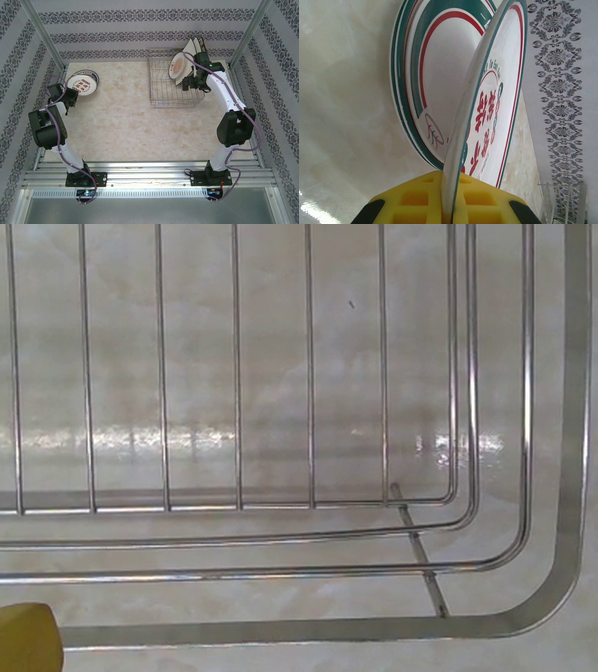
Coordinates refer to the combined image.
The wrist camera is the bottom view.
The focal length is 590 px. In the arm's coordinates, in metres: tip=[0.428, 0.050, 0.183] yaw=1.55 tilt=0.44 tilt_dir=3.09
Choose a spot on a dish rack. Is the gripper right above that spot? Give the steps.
Dish rack: pixel (567, 346)
Spot straight below the gripper: (337, 484)
Error right in the picture ≈ 0.063 m
Error up in the picture ≈ 0.052 m
Picture right, in the arm's axes = (cos(yaw), sin(yaw)) = (cos(1.55), sin(1.55)) = (0.021, 1.000)
Picture up, in the arm's axes = (-sin(yaw), cos(yaw)) = (-1.000, 0.021)
Move = error right · picture right + error up · picture up = 0.063 · (0.021, 1.000) + 0.052 · (-1.000, 0.021) = (-0.051, 0.064) m
Target = tip + move = (0.428, 0.050) + (-0.051, 0.064) = (0.377, 0.114) m
Length of the move = √((-0.051)² + 0.064²) = 0.082 m
Lined up (within 0.02 m)? 0.082 ≥ 0.02, so no
